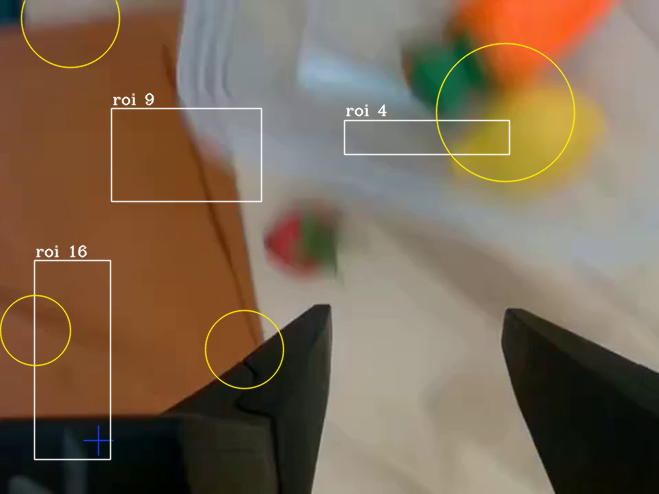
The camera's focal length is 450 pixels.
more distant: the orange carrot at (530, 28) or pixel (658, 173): pixel (658, 173)
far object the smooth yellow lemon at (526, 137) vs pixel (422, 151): pixel (422, 151)
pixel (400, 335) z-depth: 0.240 metres
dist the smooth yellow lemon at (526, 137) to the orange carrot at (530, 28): 0.038 metres
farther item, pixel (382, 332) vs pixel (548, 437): pixel (382, 332)
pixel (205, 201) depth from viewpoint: 0.228 metres
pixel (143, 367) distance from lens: 0.253 metres
